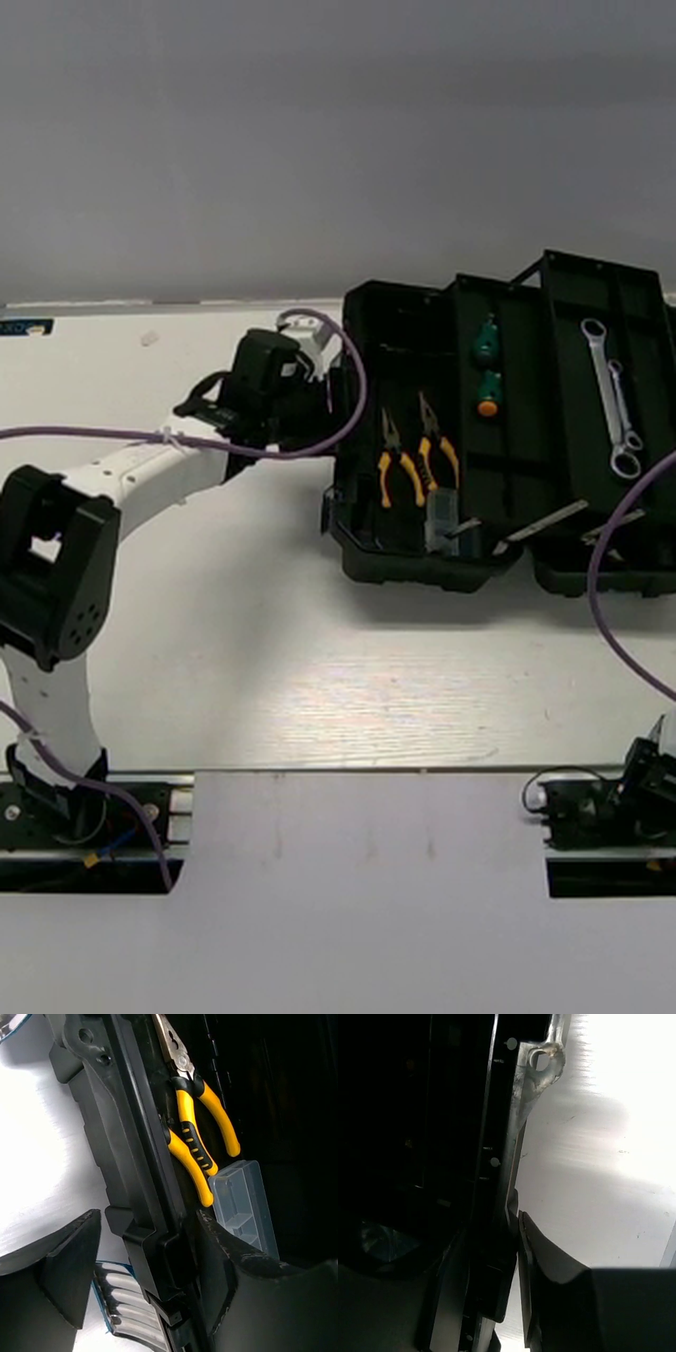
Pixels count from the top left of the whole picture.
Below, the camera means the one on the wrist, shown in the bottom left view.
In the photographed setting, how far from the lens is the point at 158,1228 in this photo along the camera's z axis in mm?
134

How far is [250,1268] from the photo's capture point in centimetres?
7.2

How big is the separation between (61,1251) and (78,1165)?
0.147m

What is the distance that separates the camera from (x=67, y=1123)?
0.218 meters

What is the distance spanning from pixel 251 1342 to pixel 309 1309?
3.0 centimetres

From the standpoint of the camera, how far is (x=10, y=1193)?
0.660 ft

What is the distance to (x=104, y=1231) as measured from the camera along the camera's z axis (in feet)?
0.775

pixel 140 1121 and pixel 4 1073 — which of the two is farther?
pixel 4 1073

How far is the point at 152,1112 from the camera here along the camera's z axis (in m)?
0.130

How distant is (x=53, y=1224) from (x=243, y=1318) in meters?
0.189

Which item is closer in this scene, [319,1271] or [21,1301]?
[319,1271]

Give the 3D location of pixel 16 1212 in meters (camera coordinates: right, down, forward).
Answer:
(-0.117, 0.023, 0.204)

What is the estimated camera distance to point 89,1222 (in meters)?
0.122

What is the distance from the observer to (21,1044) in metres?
0.199

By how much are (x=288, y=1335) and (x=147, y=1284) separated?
0.099 m

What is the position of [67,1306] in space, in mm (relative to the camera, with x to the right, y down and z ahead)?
(-35, 42, 92)

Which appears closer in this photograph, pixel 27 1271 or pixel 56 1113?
pixel 27 1271
